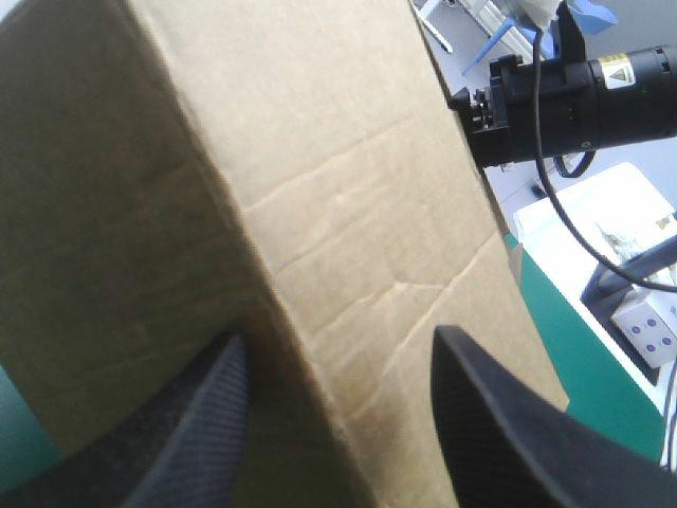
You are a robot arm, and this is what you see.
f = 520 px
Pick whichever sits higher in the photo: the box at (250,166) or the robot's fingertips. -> The box at (250,166) is higher in the photo.
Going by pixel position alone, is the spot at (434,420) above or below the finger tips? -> The spot at (434,420) appears below the finger tips in the shot.
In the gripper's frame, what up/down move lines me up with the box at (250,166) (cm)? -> It's 4.4cm up.
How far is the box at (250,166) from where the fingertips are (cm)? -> It's 4.9cm.
